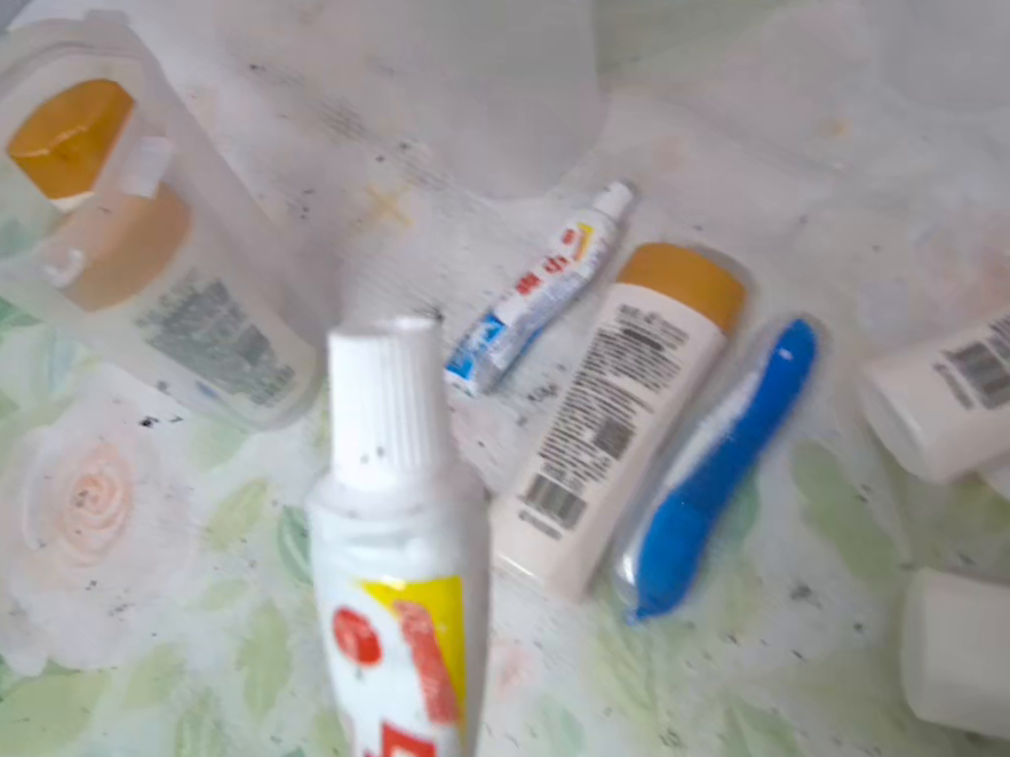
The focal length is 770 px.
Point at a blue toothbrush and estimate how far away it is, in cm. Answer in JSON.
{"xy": [688, 515], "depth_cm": 23.6}
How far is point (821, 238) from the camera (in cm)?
26.6
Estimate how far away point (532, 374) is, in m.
0.283
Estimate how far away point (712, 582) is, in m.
0.240
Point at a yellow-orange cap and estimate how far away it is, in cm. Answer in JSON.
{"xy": [665, 268], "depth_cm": 25.7}
